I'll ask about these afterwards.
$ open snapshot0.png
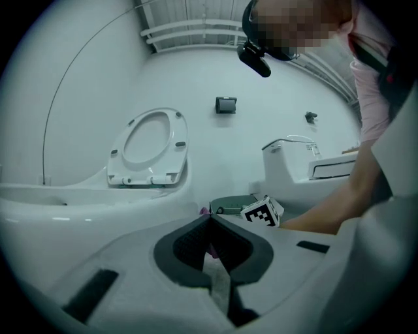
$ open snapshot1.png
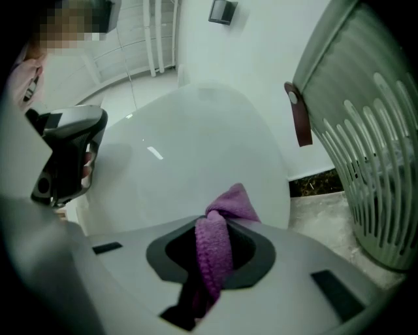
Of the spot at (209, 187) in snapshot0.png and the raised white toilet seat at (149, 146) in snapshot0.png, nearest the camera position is the raised white toilet seat at (149, 146) in snapshot0.png.
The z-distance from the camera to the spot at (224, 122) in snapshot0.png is 810 mm.
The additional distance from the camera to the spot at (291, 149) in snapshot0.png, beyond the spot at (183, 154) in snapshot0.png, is 89 mm.
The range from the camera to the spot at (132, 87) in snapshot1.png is 1245 mm.
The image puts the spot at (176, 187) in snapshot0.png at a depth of 313 mm.
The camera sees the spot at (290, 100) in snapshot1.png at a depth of 104 mm.
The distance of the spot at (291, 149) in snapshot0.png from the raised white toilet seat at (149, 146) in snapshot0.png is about 699 mm.
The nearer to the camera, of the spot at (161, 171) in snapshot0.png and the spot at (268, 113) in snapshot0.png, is the spot at (161, 171) in snapshot0.png.
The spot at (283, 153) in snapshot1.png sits 419 mm from the camera.
